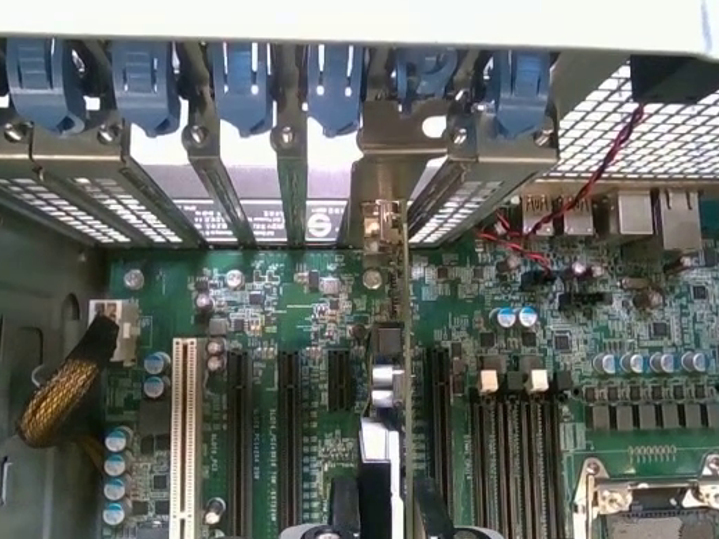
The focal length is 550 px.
What's the front-to-back distance from the spot at (475,7) to the spot at (434,391), relative to the camera? Give it in centimetres. Roughly is fine. Just the number.
Answer: 13
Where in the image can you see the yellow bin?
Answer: not found
What distance is the motherboard seen at (563,363) from the camera at? Give it in centimetres. Roughly is fine. Just the number.
Answer: 24
